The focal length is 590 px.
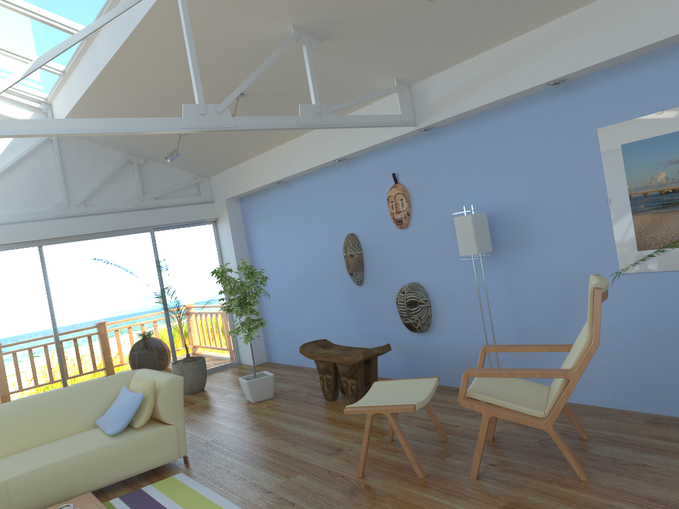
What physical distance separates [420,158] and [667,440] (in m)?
2.78

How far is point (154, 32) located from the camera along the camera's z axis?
174 inches

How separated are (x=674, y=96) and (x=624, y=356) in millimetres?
1640

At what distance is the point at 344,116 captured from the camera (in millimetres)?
4293

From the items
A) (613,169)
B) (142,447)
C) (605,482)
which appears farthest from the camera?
(142,447)

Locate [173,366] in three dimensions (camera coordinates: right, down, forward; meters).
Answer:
(-1.86, 1.25, 6.60)

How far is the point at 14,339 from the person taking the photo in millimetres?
6424

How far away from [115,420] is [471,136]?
3347 mm

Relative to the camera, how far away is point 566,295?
162 inches

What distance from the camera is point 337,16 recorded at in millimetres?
3917

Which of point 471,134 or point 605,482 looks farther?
point 471,134

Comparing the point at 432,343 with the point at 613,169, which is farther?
the point at 432,343

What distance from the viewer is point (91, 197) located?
704cm

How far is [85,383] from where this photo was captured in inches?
183

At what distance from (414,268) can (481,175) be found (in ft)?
3.74

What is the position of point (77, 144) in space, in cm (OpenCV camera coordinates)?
(-312, -131, 699)

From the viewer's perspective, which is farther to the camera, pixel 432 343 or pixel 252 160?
pixel 252 160

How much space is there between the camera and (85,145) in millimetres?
7044

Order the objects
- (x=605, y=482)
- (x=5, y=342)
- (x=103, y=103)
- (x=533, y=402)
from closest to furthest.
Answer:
(x=605, y=482), (x=533, y=402), (x=103, y=103), (x=5, y=342)

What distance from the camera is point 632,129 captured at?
3568mm

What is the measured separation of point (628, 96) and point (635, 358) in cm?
165

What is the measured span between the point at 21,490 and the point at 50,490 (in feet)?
0.54

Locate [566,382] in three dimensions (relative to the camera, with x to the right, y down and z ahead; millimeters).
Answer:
(1184, 665, 3065)
